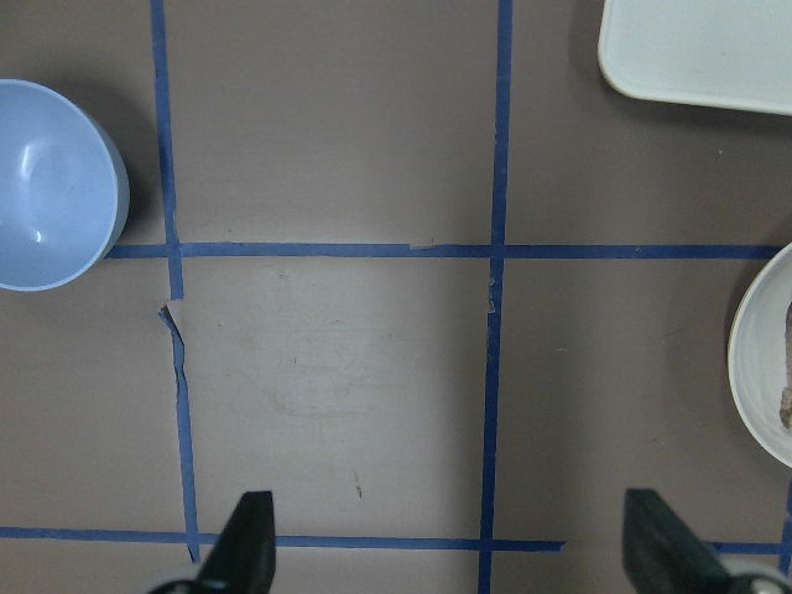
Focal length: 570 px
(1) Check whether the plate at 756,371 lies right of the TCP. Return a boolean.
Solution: true
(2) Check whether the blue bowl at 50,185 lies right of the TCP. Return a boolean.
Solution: false
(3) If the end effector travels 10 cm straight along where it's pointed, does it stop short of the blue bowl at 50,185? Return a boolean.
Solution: true
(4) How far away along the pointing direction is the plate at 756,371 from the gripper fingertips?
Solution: Around 10.4 in forward.
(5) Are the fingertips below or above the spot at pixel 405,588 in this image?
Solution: The fingertips appear above the spot at pixel 405,588 in the image.
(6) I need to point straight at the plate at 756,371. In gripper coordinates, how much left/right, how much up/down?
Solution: The gripper should go 9.8 in right and 1.0 in down.
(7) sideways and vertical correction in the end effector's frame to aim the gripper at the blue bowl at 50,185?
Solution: Shift 10.6 in left and 4.4 in up.
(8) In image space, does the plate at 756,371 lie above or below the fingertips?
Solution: In the shot, the plate at 756,371 is above the fingertips.
